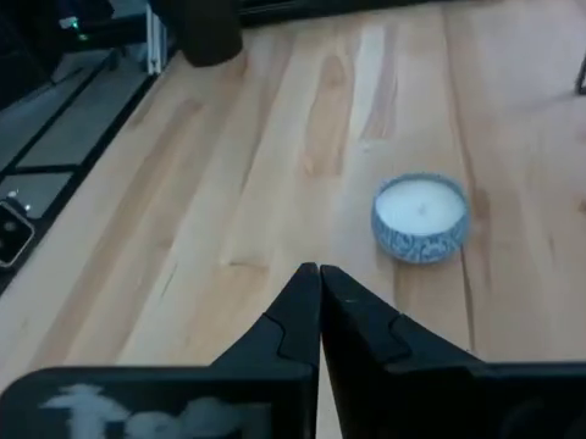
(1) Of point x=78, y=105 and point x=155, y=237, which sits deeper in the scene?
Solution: Looking at point x=78, y=105 and point x=155, y=237, the one further back is point x=78, y=105.
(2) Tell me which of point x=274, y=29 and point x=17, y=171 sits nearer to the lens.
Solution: Comparing how far point x=274, y=29 and point x=17, y=171 are from the camera, the nearer is point x=274, y=29.
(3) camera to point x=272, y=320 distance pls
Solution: Looking through the camera, point x=272, y=320 is about 0.073 m away.
